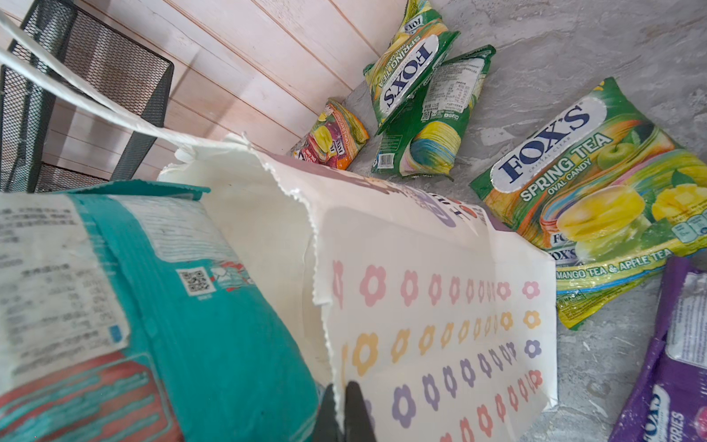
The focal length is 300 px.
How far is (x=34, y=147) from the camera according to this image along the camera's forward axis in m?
0.369

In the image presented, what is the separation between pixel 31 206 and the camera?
0.262 ft

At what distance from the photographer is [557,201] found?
0.843 ft

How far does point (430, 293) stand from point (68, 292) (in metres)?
0.122

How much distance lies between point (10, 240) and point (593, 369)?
1.112ft

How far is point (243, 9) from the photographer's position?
0.401 m

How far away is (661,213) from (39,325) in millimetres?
320

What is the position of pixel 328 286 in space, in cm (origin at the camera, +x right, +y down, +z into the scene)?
(-0.8, 1.8, 8.7)

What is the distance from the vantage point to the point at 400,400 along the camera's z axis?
0.105 metres

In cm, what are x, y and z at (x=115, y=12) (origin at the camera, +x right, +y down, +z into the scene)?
(-31.1, -25.5, 38.1)

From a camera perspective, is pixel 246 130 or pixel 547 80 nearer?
pixel 547 80

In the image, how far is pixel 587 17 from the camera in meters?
0.304

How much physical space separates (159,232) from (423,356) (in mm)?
110

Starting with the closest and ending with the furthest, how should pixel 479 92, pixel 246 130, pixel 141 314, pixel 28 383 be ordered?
1. pixel 28 383
2. pixel 141 314
3. pixel 479 92
4. pixel 246 130

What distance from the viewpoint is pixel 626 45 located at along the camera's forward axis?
0.909 ft

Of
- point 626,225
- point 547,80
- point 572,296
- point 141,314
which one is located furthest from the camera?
point 547,80

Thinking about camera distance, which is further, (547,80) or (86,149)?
(86,149)

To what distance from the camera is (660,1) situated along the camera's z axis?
0.882ft

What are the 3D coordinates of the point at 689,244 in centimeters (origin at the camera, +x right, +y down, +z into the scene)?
(21.9, 1.5, 20.4)

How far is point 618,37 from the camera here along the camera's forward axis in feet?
0.928

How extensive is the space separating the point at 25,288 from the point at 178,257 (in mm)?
38

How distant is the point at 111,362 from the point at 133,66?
51.4cm
